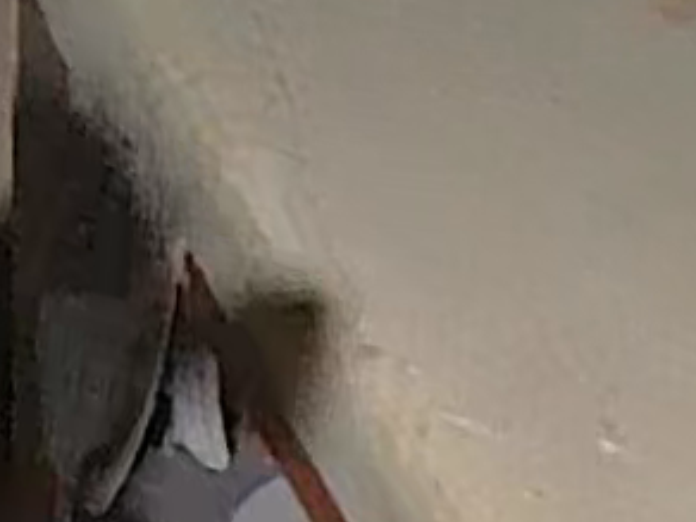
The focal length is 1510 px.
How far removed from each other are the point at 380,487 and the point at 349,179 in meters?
0.64

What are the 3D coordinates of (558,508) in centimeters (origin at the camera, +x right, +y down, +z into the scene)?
(10.3, 12.2, 73.2)

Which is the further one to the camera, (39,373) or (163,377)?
(39,373)

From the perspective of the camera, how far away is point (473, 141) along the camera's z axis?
1316mm

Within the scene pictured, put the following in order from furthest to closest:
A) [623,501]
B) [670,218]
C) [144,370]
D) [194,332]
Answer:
[144,370] → [194,332] → [670,218] → [623,501]

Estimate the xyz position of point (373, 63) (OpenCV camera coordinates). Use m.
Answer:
(0.021, -0.166, 1.279)

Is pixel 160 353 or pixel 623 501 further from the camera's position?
pixel 160 353

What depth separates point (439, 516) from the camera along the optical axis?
730mm

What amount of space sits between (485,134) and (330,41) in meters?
0.17

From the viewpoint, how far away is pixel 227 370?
1.15 m

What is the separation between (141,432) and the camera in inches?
52.58

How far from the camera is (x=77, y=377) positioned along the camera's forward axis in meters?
1.34

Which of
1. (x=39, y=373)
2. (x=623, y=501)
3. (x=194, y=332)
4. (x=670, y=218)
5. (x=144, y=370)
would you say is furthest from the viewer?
(x=39, y=373)

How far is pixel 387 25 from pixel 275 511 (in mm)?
435

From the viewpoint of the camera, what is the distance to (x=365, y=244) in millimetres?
1352

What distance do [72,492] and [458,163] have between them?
48.8 cm

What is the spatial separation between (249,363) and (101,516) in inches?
16.57

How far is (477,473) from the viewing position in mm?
748

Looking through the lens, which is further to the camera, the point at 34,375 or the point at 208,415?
the point at 34,375

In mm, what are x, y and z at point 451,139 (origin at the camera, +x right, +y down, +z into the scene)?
(92, -107, 1336)

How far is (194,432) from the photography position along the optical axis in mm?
1267

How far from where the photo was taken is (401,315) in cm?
109.1

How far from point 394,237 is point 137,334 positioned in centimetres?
25.4
